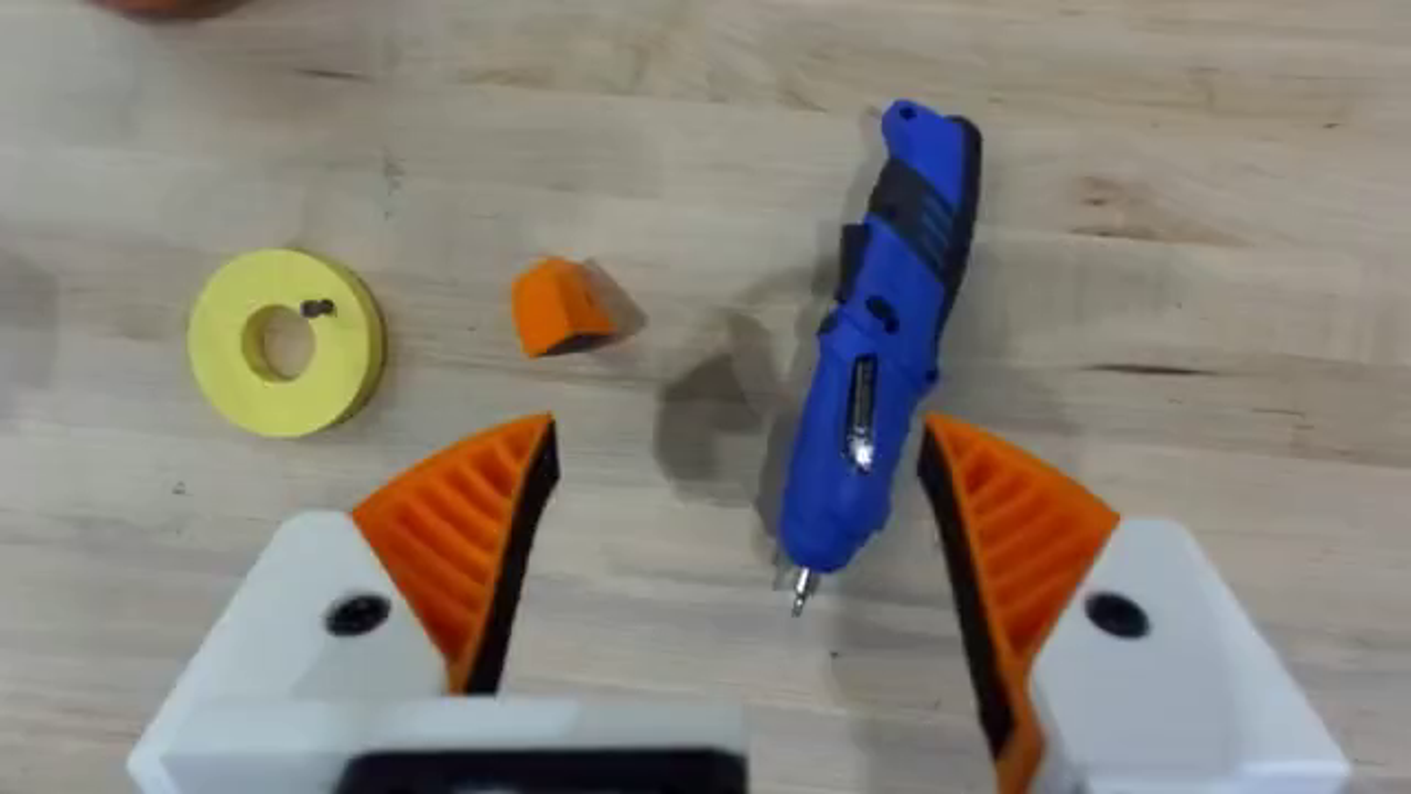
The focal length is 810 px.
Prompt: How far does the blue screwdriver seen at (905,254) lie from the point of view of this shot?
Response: Approximately 13.4 in.

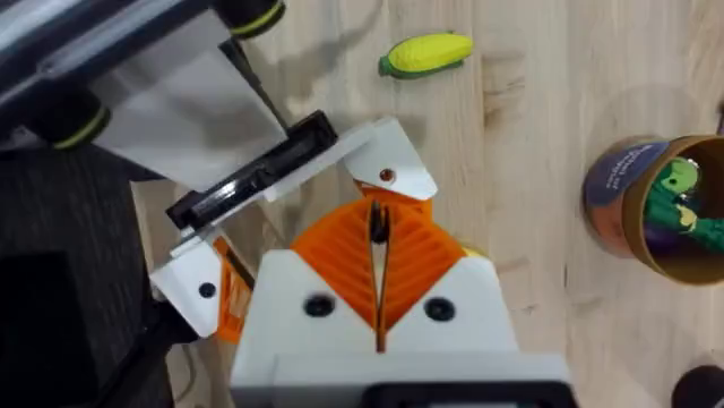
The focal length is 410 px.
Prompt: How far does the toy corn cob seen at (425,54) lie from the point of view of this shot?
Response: Approximately 15.1 in.

